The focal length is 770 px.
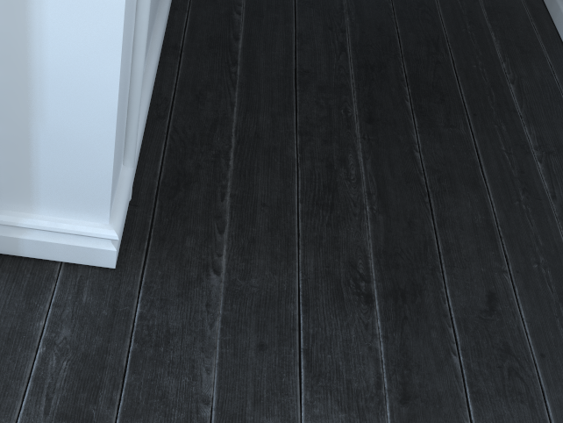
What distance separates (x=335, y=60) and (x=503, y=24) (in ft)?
2.40

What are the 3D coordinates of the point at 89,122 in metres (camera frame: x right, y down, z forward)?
(-0.35, -0.16, 1.39)

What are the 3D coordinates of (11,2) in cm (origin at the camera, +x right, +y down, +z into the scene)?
(-43, -33, 120)

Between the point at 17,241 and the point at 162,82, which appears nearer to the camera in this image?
the point at 17,241

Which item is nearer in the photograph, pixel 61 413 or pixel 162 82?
pixel 61 413

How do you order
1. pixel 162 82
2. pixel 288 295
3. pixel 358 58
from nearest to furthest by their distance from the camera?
pixel 288 295
pixel 162 82
pixel 358 58

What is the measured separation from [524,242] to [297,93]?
2.40ft

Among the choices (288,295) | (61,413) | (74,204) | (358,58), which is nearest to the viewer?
(61,413)

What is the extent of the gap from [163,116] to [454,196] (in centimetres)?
79

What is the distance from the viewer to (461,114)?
7.47ft

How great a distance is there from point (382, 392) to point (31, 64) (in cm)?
93

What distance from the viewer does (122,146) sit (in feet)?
5.32

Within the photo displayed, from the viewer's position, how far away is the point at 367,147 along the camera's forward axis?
210 centimetres

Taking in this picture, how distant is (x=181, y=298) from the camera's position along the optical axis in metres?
1.66

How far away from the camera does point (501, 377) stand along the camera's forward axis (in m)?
1.69

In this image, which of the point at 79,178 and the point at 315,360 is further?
the point at 315,360

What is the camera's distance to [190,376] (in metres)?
1.54

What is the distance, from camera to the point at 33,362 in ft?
4.95

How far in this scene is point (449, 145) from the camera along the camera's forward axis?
217 cm

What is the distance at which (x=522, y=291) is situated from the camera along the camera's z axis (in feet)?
6.12

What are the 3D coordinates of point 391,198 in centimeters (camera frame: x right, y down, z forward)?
(28, -3, 198)

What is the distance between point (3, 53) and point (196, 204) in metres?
0.67

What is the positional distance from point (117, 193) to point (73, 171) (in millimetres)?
185
